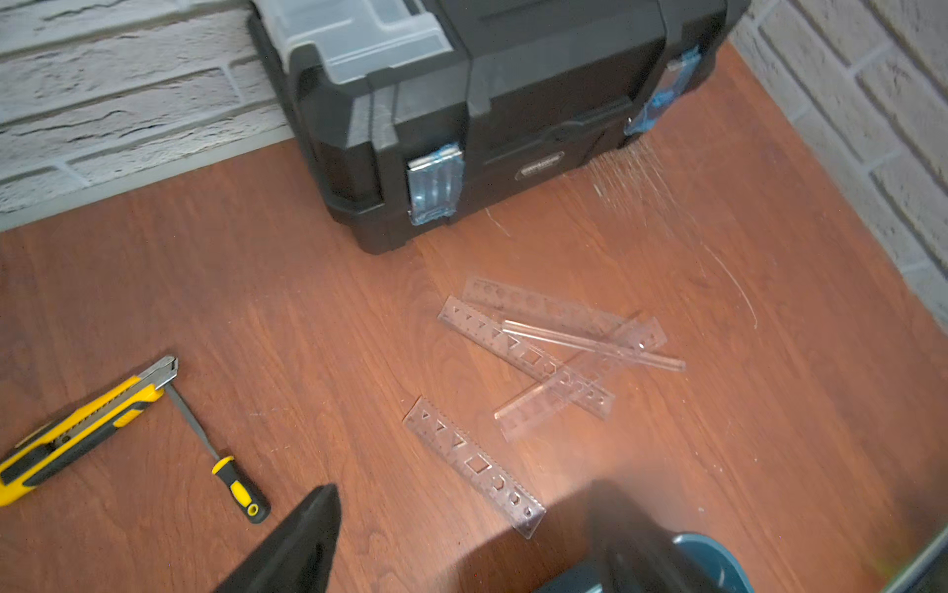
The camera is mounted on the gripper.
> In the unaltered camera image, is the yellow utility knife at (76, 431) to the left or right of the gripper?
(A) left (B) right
(A) left
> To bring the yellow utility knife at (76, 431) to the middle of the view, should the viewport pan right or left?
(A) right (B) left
(B) left
